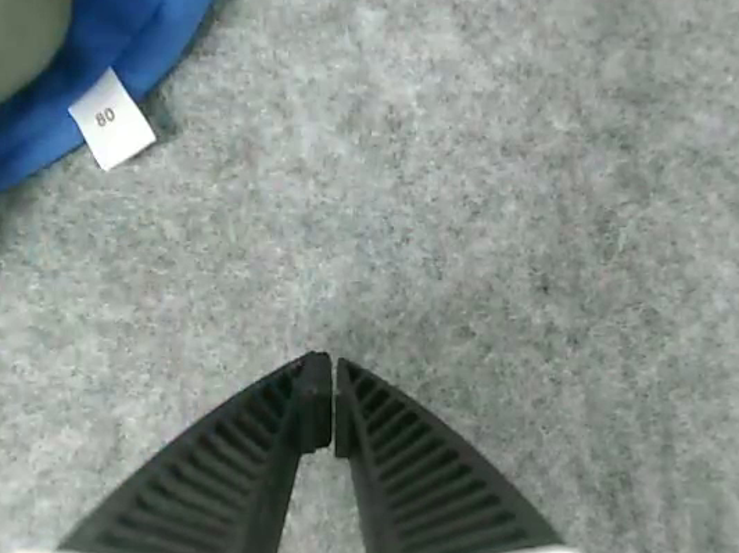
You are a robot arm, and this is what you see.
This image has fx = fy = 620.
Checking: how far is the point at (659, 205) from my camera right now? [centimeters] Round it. Depth: 14 cm.
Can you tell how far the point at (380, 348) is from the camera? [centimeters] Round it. Roughly 14 cm.
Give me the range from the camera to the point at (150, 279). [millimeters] 141 mm, roughly.
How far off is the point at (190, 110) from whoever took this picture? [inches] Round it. Depth: 6 in.
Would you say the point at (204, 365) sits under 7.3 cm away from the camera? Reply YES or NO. NO
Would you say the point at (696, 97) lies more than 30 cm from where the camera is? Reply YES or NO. NO
